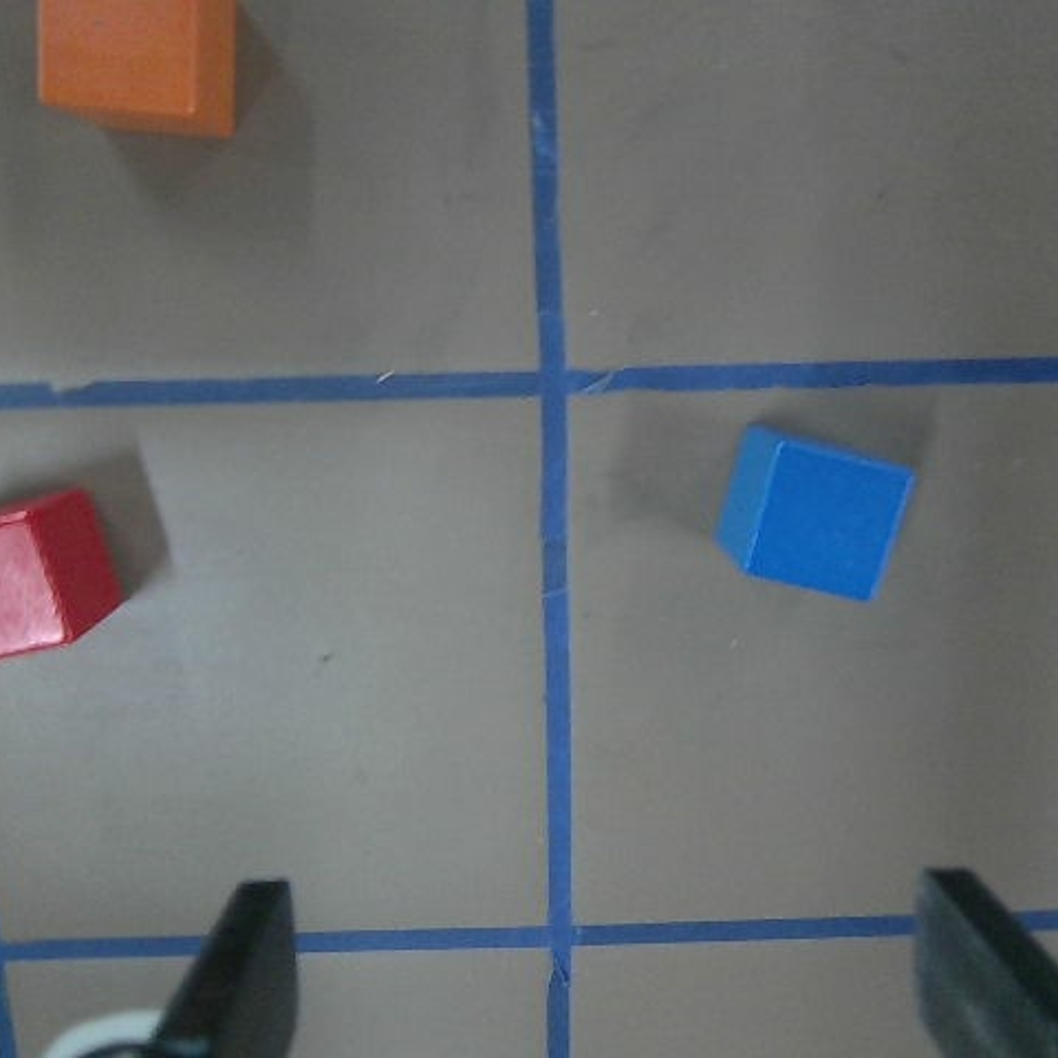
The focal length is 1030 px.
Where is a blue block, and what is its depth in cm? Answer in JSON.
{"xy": [814, 508], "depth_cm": 35.3}
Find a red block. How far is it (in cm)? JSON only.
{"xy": [16, 578], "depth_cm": 35.4}
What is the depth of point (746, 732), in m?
0.424
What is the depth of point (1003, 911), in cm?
13.1
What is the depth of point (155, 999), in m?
0.446
